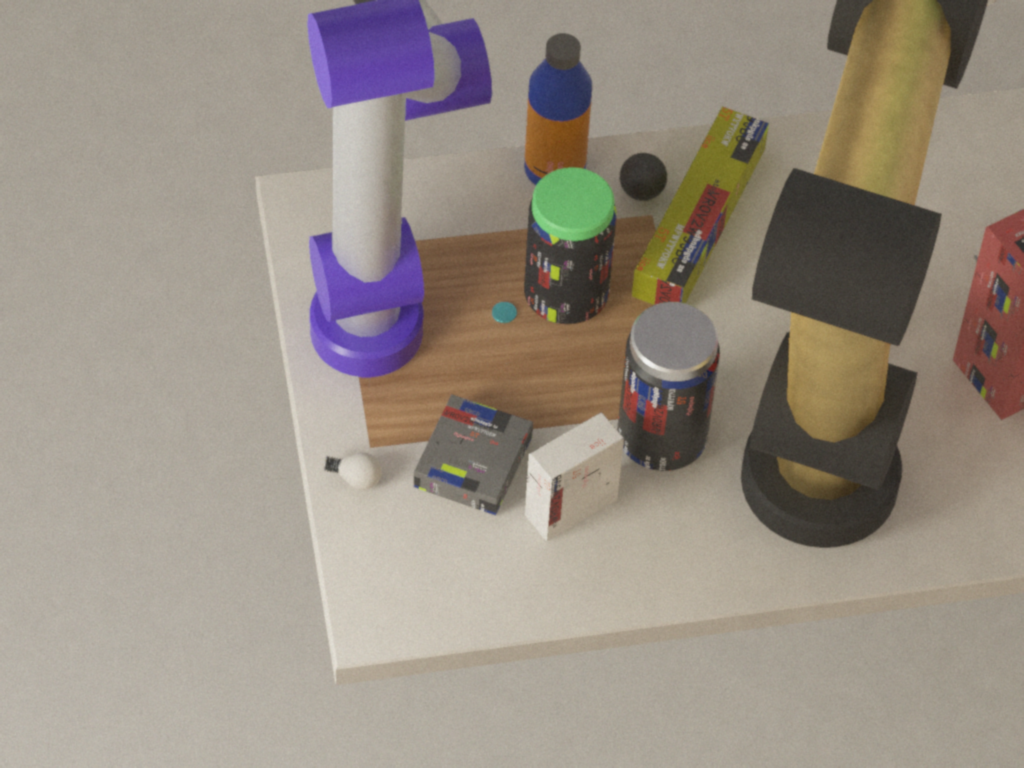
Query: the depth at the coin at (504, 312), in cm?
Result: It's roughly 284 cm from the lens.
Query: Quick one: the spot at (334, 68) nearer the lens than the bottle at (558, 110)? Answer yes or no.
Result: Yes.
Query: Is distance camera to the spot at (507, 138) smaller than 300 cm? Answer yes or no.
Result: No.
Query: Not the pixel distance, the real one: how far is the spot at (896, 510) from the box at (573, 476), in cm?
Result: About 29 cm, straight-line.
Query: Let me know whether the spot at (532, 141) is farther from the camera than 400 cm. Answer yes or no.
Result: No.
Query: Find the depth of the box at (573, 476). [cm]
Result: It's 265 cm away.
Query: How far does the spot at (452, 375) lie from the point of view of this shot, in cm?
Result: Looks like 280 cm.
